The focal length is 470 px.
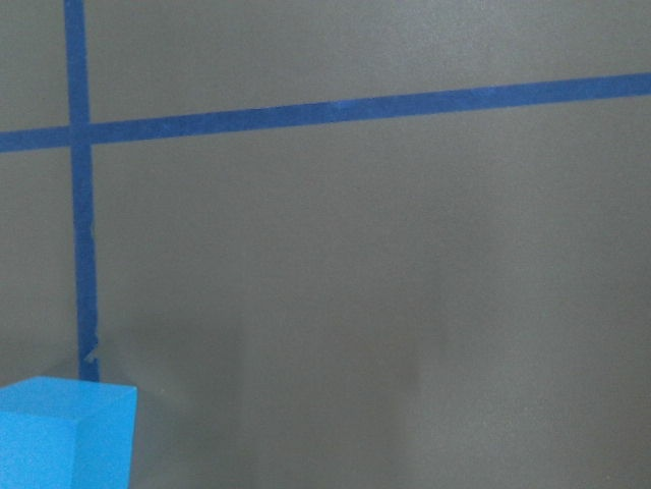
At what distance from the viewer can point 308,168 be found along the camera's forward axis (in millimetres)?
218

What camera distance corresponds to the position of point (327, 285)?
0.215m

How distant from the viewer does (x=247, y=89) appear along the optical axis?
0.726ft

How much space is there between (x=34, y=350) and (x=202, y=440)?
0.299ft

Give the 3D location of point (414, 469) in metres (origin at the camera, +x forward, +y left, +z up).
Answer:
(0.209, -0.040, -0.101)

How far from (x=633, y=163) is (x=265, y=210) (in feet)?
0.547

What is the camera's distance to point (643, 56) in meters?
0.211

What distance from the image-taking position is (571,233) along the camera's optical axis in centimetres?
20.9

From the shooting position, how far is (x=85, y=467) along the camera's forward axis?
17.5 cm

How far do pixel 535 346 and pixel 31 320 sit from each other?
23.4 centimetres

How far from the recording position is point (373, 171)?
0.708 ft

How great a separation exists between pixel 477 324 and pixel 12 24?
0.265 metres

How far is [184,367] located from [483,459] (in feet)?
0.462

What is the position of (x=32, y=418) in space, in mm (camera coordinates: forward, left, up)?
(170, 107, -64)

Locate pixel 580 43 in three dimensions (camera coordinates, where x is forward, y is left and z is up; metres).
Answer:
(0.213, -0.116, 0.091)

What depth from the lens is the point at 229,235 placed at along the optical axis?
0.219 m

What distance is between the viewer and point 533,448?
206mm

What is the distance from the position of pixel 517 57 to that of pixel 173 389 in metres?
0.220
